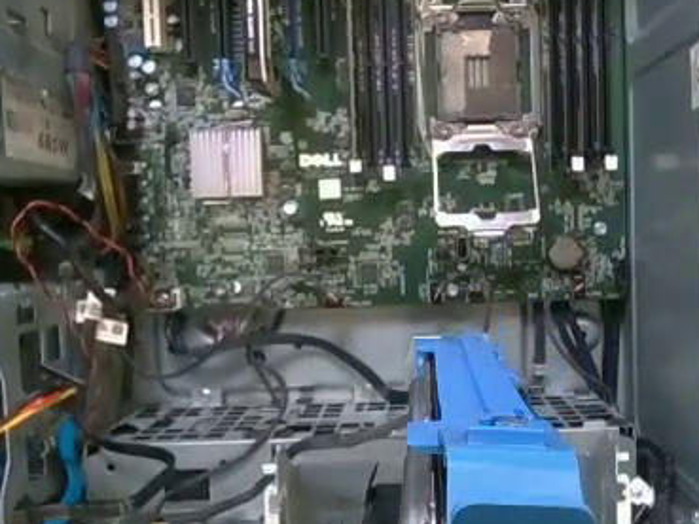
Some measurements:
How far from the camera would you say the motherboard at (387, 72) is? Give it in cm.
Approx. 46 centimetres.
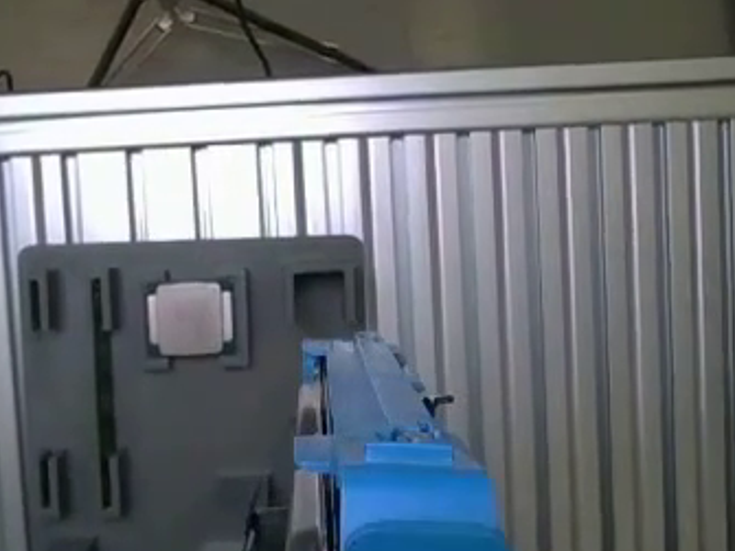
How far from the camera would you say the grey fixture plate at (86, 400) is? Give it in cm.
Approx. 50 centimetres.
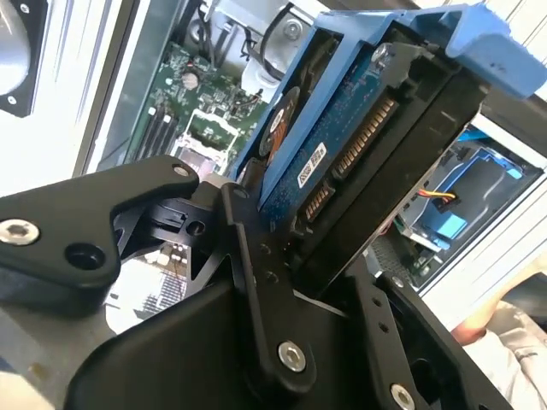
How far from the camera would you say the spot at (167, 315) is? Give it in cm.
Approx. 7 centimetres.
